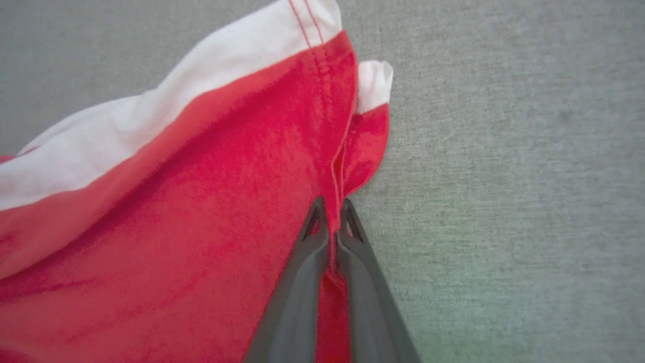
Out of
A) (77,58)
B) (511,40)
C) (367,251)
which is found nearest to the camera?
(367,251)

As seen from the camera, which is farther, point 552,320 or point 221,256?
point 221,256

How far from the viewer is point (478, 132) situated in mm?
95

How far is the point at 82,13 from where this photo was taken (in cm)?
17.2

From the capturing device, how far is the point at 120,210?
0.121 meters

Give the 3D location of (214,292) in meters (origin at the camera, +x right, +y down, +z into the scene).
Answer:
(-0.049, 0.050, 0.110)

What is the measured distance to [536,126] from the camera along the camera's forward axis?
9.1cm

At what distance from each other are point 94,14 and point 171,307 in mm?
207

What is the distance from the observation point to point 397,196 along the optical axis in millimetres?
99

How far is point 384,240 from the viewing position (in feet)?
0.323

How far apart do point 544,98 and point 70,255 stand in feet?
0.754

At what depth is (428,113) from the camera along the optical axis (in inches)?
3.97

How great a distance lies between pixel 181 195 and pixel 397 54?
0.118 meters

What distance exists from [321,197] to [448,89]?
0.067 m

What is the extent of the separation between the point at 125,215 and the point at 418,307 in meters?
0.141

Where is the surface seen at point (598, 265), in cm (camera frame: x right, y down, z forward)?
(9.5, 2.9, 8.2)

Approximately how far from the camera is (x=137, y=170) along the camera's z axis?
0.112m

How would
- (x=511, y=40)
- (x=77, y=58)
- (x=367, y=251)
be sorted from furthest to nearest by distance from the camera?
(x=77, y=58) → (x=511, y=40) → (x=367, y=251)

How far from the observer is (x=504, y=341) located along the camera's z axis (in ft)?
0.283

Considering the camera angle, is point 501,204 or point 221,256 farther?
point 221,256

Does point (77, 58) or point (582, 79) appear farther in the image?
point (77, 58)

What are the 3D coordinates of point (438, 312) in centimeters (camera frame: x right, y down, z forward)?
(4.3, 4.9, 9.2)
